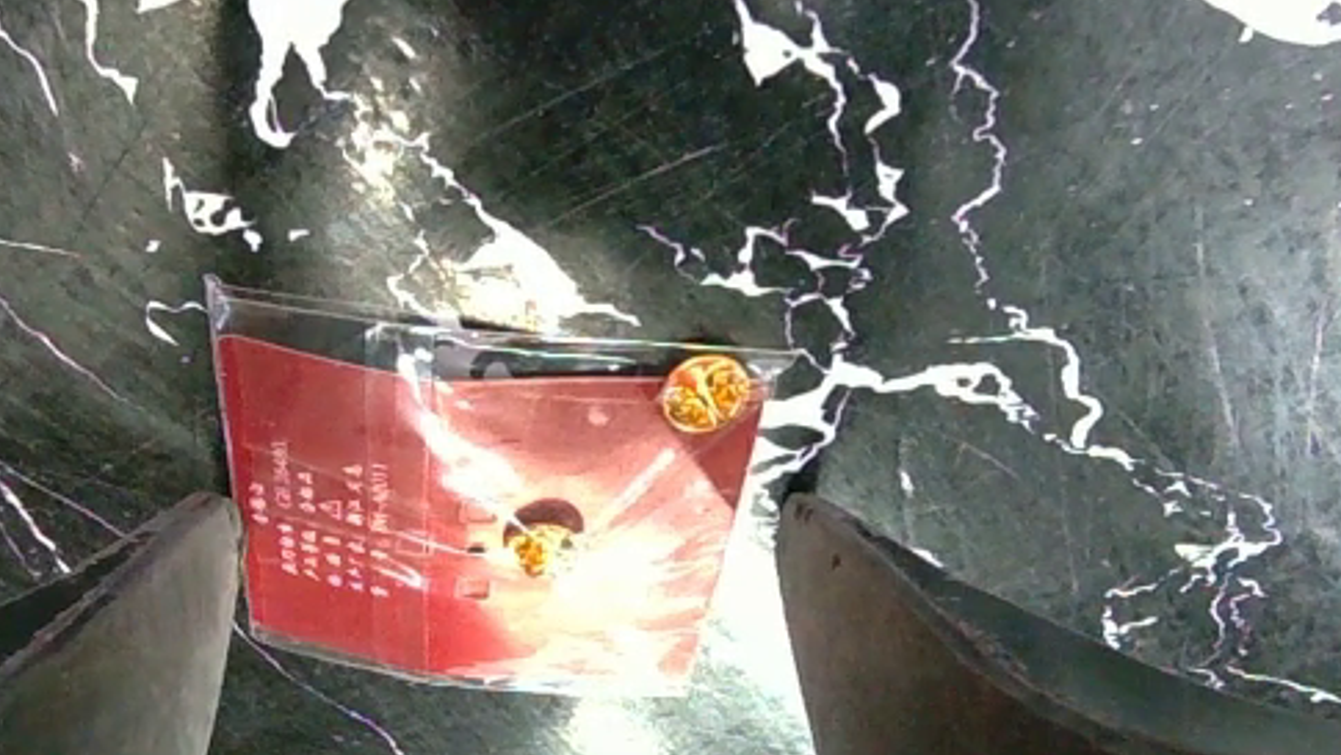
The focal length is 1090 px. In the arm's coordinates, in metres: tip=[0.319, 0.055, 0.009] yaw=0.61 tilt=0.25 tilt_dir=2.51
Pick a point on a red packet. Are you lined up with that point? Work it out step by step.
Red packet: pixel (479, 507)
Spot straight below the gripper: (512, 525)
Error right in the picture ~ -0.004 m
Error up in the picture ~ 0.004 m
Picture right, in the arm's axes = (cos(yaw), sin(yaw)) = (cos(0.61), sin(0.61)) = (0.820, 0.573)
Picture up, in the arm's axes = (-sin(yaw), cos(yaw)) = (-0.573, 0.820)
Move = error right * picture right + error up * picture up = -0.004 * (0.820, 0.573) + 0.004 * (-0.573, 0.820) = (-0.006, 0.001) m
New position = tip + move = (0.319, 0.055) + (-0.006, 0.001) = (0.313, 0.056) m
Distance to move = sqrt((-0.006)**2 + 0.001**2) = 0.006 m
Lined up (within 0.02 m)? 0.006 < 0.02, so yes
